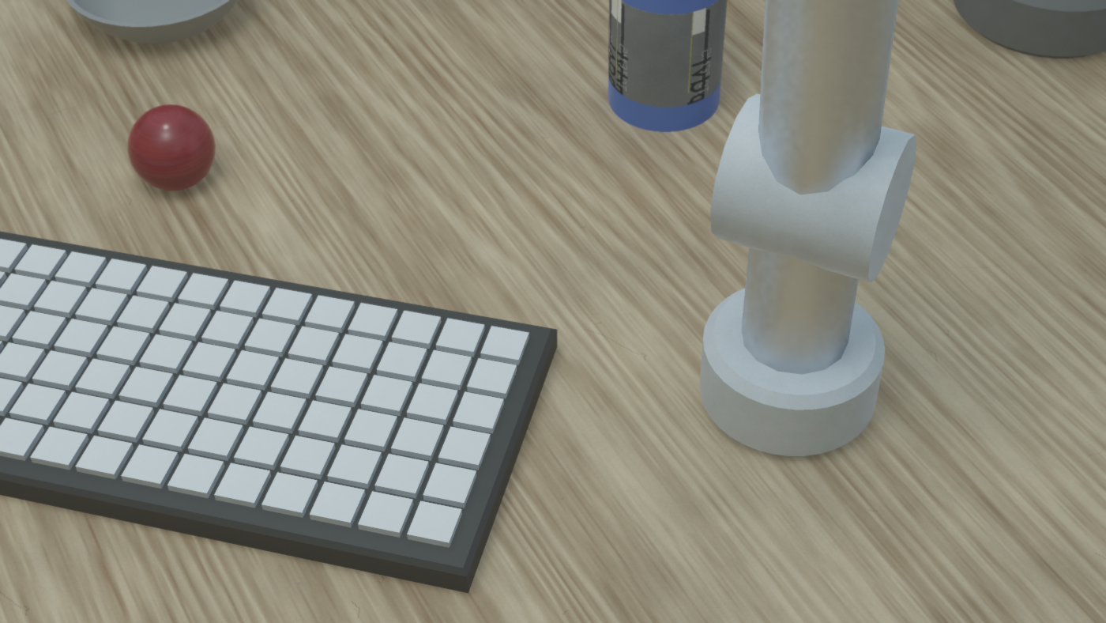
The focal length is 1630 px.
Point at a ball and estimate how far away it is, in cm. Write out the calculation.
Pixel: (171, 147)
Opposite edges: (140, 116), (202, 178)
Size in the image = √((202 - 140)² + (178 - 116)²) = 88 px
True size ≈ 3.9 cm
Depth = focal length × true size / size in the image = 1630 × 3.9 / 88 = 72.2 cm
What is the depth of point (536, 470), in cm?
63.9
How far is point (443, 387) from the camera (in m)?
0.652
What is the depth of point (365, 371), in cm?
65.8
